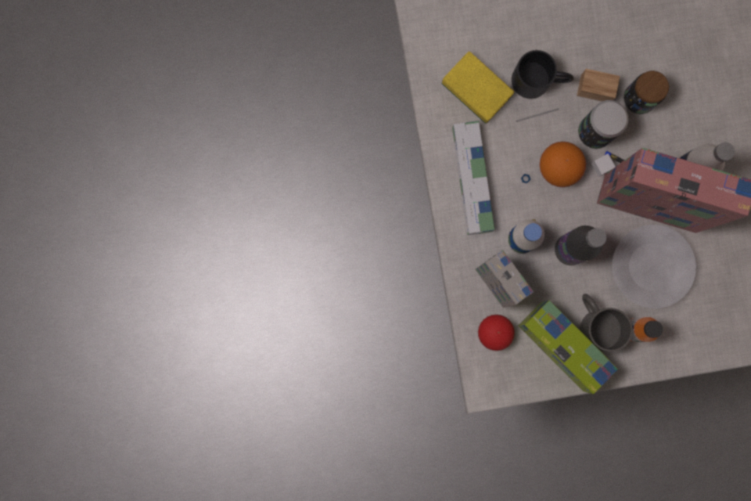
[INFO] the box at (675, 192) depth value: 1.72 m
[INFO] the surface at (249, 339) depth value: 2.72 m
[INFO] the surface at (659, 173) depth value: 1.73 m
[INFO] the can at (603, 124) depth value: 1.89 m
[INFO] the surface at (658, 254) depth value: 1.99 m
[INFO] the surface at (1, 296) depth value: 2.72 m
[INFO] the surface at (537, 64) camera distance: 2.02 m
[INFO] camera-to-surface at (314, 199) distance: 2.75 m
